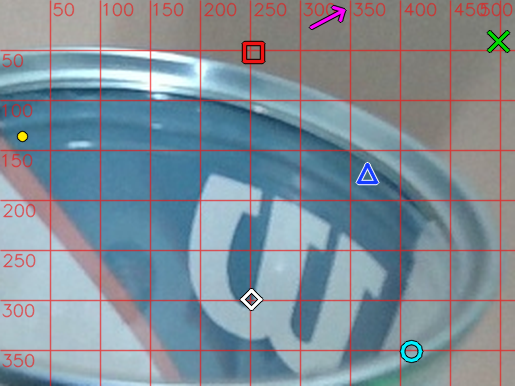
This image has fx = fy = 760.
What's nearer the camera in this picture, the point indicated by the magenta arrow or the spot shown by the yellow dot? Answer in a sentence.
It's the spot shown by the yellow dot.
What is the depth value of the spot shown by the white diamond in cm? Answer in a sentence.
It's roughly 16.3 centimeters from the lens.
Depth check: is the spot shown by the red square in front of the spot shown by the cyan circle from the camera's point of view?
no
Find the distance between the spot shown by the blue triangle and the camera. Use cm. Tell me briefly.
14.8 centimeters, roughly.
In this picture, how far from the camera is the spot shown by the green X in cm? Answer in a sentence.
The camera is 24.8 centimeters from the spot shown by the green X.
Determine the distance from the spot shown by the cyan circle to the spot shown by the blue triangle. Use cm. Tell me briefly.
Around 3.4 centimeters.
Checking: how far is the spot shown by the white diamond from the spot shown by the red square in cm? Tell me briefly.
Just about 10.6 centimeters.
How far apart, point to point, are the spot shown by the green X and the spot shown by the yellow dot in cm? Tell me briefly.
roughly 15.8 centimeters
